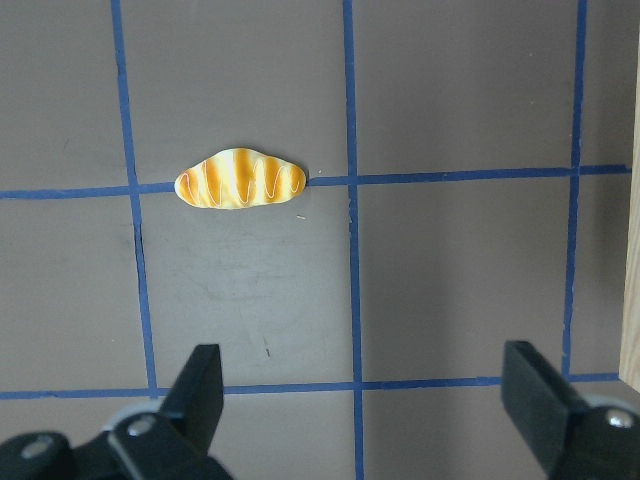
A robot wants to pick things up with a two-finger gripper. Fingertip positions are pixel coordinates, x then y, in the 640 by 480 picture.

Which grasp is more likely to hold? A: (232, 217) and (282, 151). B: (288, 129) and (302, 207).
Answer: A

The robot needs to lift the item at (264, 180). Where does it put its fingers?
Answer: [[238, 138], [244, 216]]

